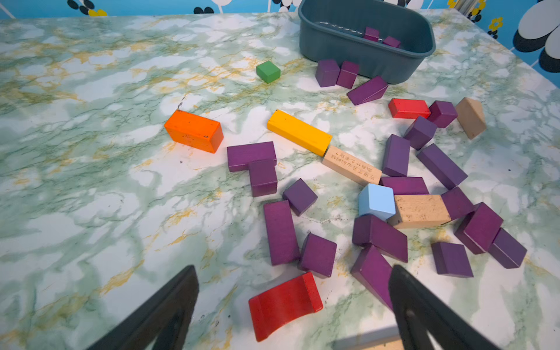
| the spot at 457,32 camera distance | 0.525 meters. |
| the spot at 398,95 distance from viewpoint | 0.364 meters. |
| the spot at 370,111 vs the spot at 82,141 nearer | The spot at 82,141. |
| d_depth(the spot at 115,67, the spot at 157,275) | 0.127 meters. |
